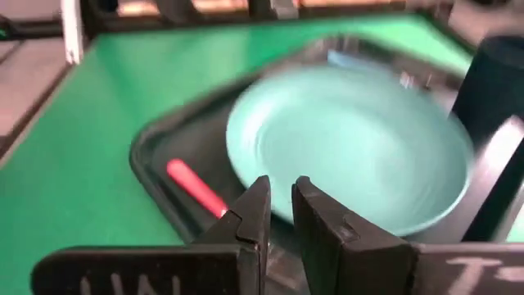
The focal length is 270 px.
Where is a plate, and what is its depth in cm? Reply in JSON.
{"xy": [328, 123], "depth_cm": 35.5}
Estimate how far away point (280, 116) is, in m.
0.37
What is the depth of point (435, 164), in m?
0.28
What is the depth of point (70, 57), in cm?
50.6
